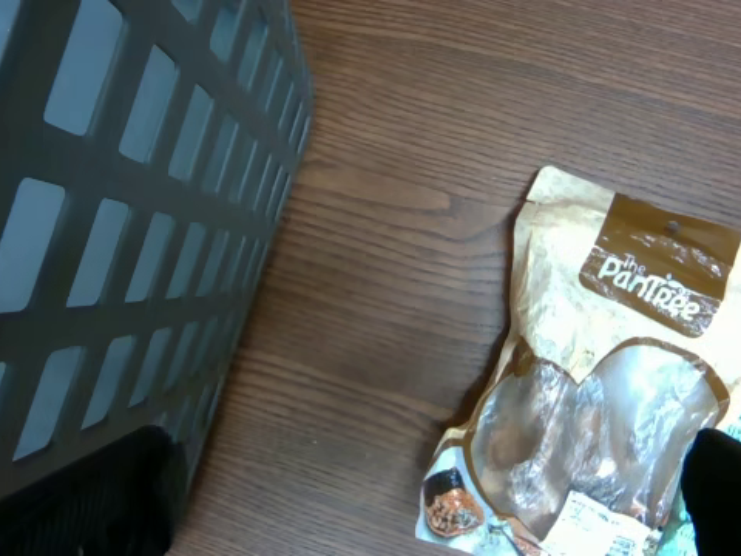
Only counting the approach direction, the label seen at (x=659, y=260) is forward of the fingertip plane by 17 centimetres.
With respect to the gripper tips, the lateral displacement of the label seen at (x=659, y=260) is 13 centimetres right.
